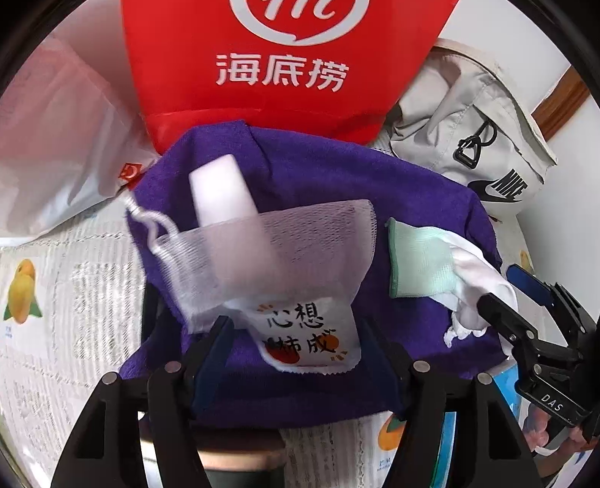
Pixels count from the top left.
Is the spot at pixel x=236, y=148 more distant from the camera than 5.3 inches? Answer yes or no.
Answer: Yes
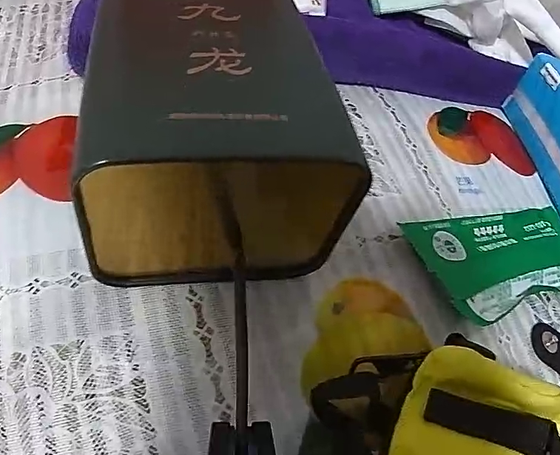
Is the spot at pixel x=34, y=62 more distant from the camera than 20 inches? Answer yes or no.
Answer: No
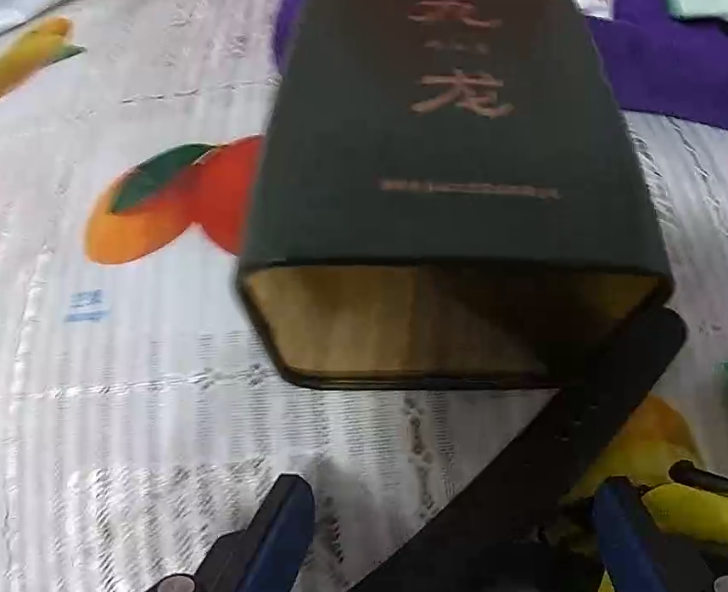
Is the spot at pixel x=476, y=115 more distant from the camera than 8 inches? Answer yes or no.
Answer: No
